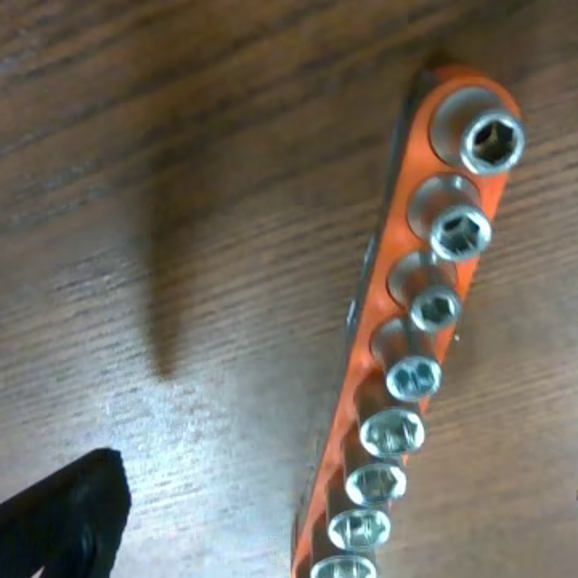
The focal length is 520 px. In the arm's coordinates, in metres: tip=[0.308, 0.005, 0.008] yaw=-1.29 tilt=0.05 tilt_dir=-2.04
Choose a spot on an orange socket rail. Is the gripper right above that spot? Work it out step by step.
Orange socket rail: pixel (440, 145)
Spot straight below the gripper: (353, 474)
Error right in the picture ≈ 0.012 m
Error up in the picture ≈ 0.058 m
Picture right, in the arm's axes = (cos(yaw), sin(yaw)) = (cos(-1.29), sin(-1.29)) = (0.277, -0.961)
Picture up, in the arm's axes = (-sin(yaw), cos(yaw)) = (0.961, 0.277)
Move = error right × picture right + error up × picture up = 0.012 × (0.277, -0.961) + 0.058 × (0.961, 0.277) = (0.059, 0.005) m
New position = tip + move = (0.308, 0.005) + (0.059, 0.005) = (0.367, 0.010) m
Distance to move = √(0.059² + 0.005²) = 0.059 m
Lined up (within 0.02 m)? 0.059 ≥ 0.02, so no
